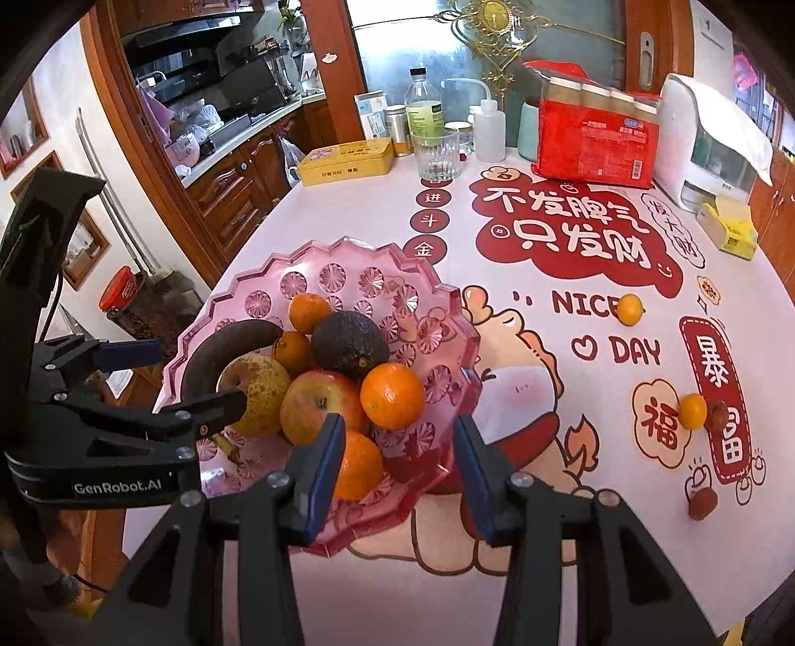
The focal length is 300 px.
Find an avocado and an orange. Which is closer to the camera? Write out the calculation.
Avocado: at (349, 344), depth ~ 21.9 cm
Orange: at (393, 393), depth ~ 19.1 cm
Comparison: 19.1 < 21.9
Answer: orange
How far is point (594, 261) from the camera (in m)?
0.316
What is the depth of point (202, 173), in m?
0.945
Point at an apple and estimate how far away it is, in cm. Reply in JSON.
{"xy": [318, 393], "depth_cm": 20.6}
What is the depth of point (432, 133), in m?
0.487
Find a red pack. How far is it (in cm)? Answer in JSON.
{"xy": [586, 144], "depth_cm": 36.5}
